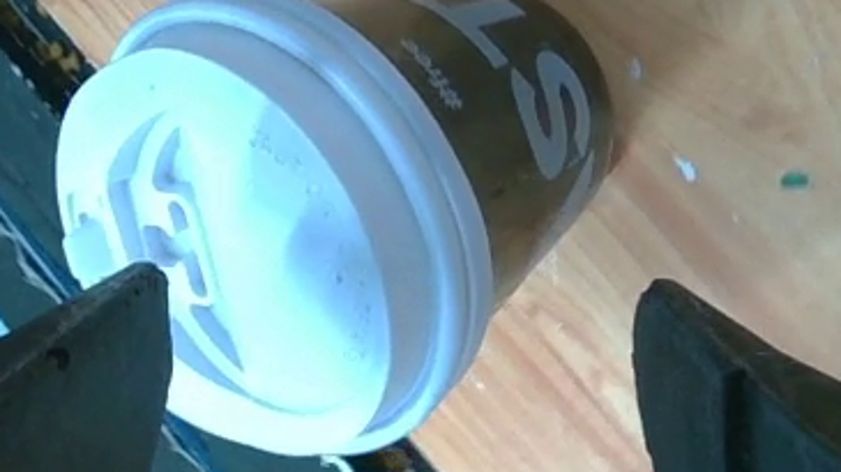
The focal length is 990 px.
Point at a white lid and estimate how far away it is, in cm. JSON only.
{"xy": [256, 173], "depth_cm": 15.6}
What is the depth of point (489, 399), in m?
0.291
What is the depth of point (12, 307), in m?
0.424
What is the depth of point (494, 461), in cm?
29.8
